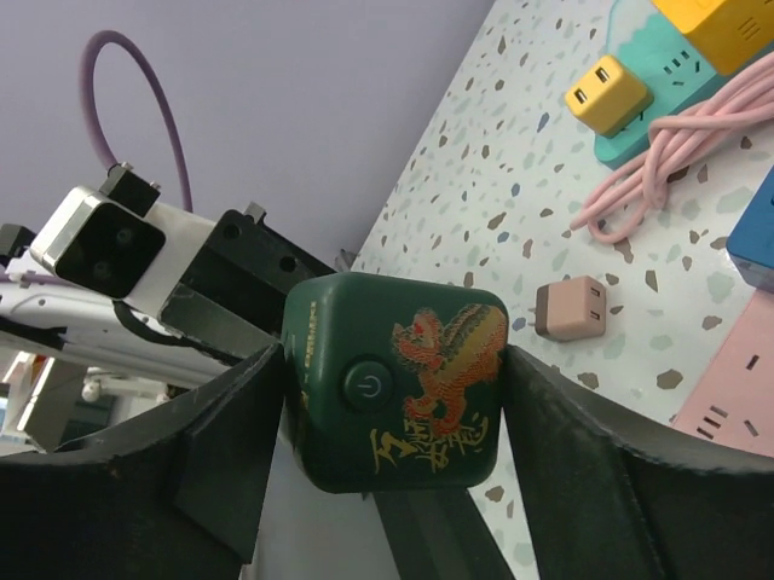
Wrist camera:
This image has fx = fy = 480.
Which direction, right or left as seen by the camera, moves the dark green cube seen at 396,359 horizontally farther from the teal plug block seen at 681,79?
left
A cursor meant for the teal plug block seen at 681,79 was placed on the dark green cube seen at 396,359 by mistake. Which direction, as seen in this photo, corrects it: left or right?
right
